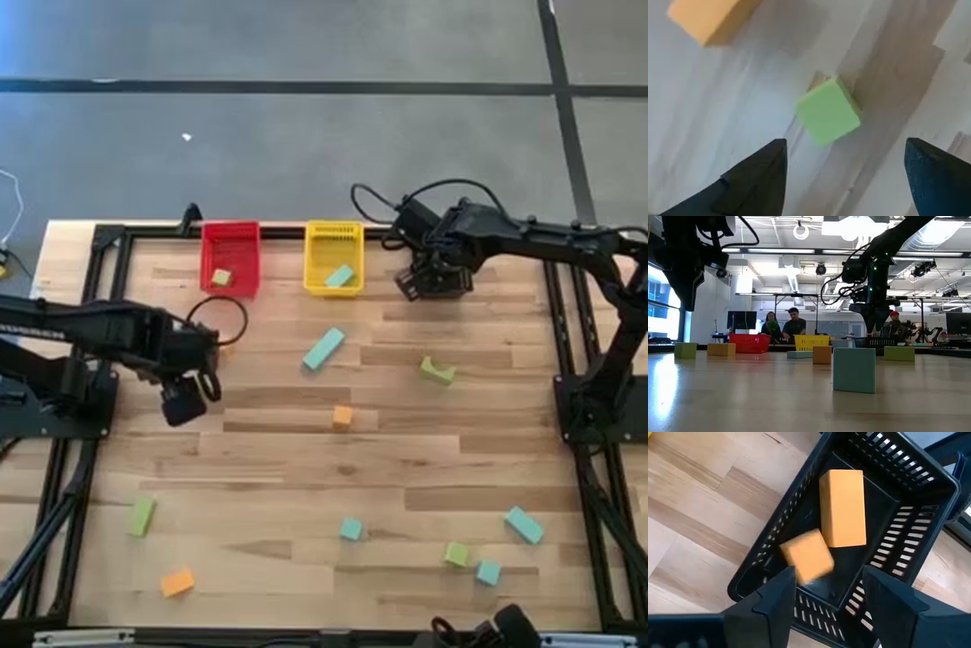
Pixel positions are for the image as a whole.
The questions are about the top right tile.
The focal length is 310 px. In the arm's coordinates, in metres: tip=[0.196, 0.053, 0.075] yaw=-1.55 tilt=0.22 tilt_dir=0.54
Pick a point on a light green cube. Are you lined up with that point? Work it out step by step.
Light green cube: at (828, 112)
Going straight down, the gripper lands at: (853, 117)
Offset right in the picture: about -0.014 m
Offset up in the picture: about 0.002 m
Picture right, in the arm's axes = (cos(yaw), sin(yaw)) = (cos(-1.55), sin(-1.55)) = (0.021, -1.000)
Picture up, in the arm's axes = (-sin(yaw), cos(yaw)) = (1.000, 0.021)
Move = offset right * picture right + offset up * picture up = -0.014 * (0.021, -1.000) + 0.002 * (1.000, 0.021) = (0.002, 0.014) m
Goal = tip + move = (0.196, 0.053) + (0.002, 0.014) = (0.198, 0.067) m
Distance to move = sqrt(0.002^2 + 0.014^2) = 0.014 m
Lined up (within 0.02 m)? 0.014 < 0.02, so yes
